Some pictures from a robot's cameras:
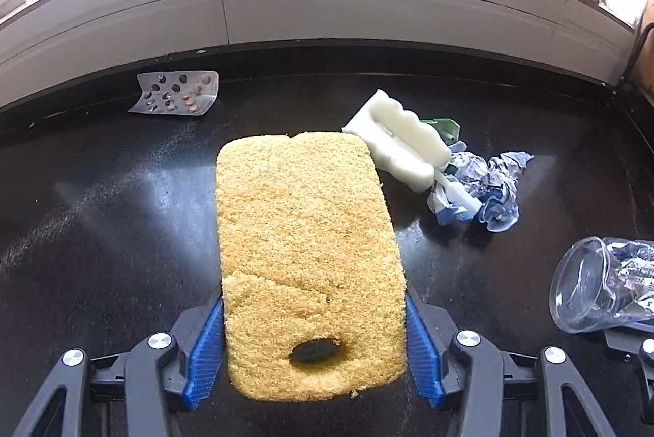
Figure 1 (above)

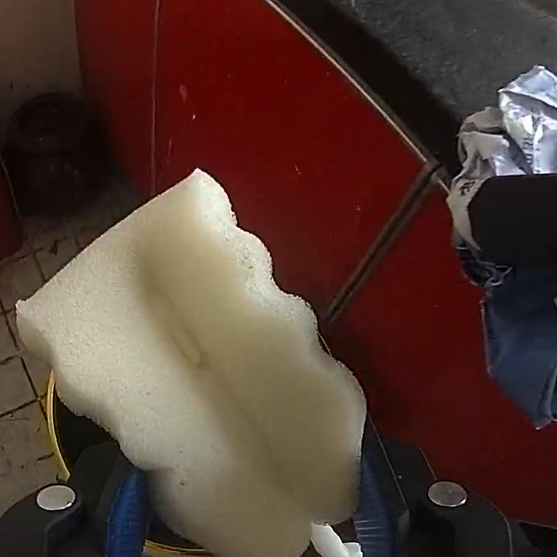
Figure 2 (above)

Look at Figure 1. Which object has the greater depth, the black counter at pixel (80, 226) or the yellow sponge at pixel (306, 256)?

The more distant is the black counter.

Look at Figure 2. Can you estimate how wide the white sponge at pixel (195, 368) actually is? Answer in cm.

Best guess: 4.6cm.

